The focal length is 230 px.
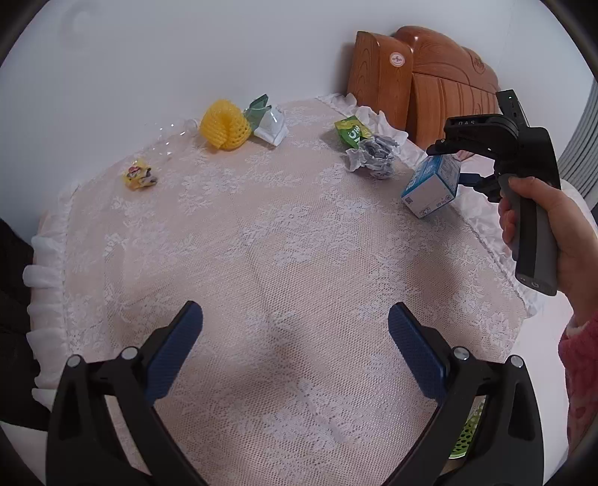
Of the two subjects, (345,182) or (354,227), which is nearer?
(354,227)

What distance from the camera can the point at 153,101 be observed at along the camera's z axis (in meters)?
0.28

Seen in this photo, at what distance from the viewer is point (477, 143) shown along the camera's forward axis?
167mm

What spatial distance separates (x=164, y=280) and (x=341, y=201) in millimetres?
220

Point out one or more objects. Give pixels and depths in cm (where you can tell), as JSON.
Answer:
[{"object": "carton", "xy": [431, 187], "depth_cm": 22.0}, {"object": "crumpled paper ball", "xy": [372, 155], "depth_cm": 28.8}, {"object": "green mesh basket", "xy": [467, 434]}, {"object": "lace-covered table", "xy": [280, 243]}, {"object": "small yellow wrapper", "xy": [138, 178], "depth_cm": 25.5}, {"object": "clear plastic bottle", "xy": [171, 138]}]

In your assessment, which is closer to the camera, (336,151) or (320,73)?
(336,151)

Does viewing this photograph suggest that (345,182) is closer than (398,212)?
No

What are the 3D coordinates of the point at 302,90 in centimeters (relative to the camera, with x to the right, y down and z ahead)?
(1.9, -34.3, 43.1)

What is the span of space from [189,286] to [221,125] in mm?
229

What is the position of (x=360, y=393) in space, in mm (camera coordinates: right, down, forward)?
(54, 123, 155)

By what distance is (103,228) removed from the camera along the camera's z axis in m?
0.23

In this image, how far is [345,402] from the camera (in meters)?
0.15

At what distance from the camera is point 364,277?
0.22m

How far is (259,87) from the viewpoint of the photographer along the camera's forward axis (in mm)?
377

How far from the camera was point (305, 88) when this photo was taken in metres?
0.43

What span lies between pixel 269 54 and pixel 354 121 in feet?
0.70

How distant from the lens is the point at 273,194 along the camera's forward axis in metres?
0.28

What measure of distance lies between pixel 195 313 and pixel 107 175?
0.37m
